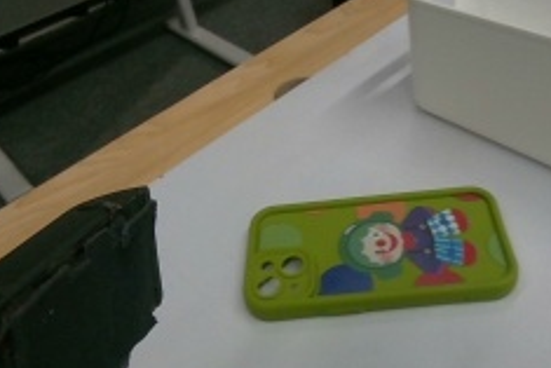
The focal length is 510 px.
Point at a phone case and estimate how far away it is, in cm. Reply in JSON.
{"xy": [350, 256], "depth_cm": 29.0}
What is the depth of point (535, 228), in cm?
30.5
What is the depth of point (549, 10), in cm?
36.0
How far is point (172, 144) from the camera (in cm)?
42.5
